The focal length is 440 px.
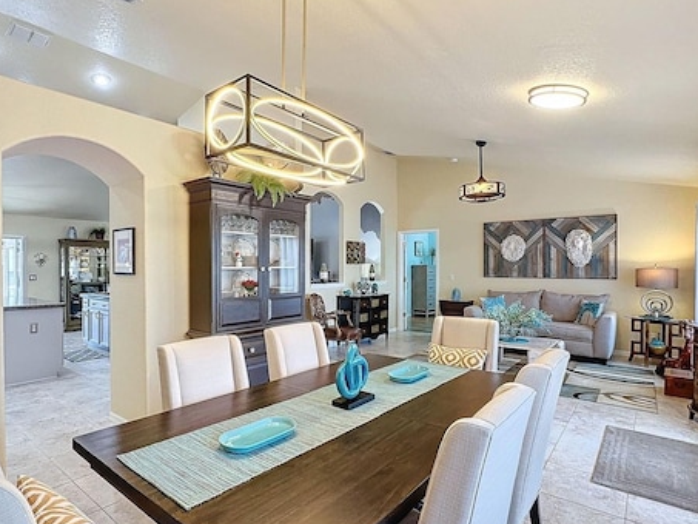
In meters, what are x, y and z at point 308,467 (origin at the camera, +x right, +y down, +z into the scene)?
(-0.13, 0.65, 1.37)

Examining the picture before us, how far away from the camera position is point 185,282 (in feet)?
11.9

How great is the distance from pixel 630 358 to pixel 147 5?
23.2 feet

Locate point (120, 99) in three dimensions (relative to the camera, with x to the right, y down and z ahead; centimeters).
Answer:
(-282, -200, 522)

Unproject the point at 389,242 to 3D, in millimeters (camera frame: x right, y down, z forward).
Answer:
(759, -375, 8851)

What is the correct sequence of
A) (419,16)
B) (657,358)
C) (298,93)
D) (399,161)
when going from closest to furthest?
(419,16), (298,93), (657,358), (399,161)

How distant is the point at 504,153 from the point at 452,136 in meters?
1.17

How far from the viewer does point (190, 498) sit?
1145 mm

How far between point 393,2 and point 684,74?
1734mm

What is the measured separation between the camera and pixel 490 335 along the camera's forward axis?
3.06 metres

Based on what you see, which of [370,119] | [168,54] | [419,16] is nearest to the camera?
[419,16]

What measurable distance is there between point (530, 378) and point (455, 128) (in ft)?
11.5

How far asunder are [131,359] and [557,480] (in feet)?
10.6

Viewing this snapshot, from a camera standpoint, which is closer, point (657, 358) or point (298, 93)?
point (298, 93)

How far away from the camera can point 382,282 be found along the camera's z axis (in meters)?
8.73

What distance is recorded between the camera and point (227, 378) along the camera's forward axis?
89.2 inches

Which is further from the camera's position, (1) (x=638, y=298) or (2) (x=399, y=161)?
(2) (x=399, y=161)

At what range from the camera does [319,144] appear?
2354mm

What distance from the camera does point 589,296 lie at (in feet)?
23.2

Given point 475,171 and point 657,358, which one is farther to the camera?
point 475,171

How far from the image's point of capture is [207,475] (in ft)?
4.20

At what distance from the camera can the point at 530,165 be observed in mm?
6884

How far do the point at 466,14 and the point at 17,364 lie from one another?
5526 millimetres
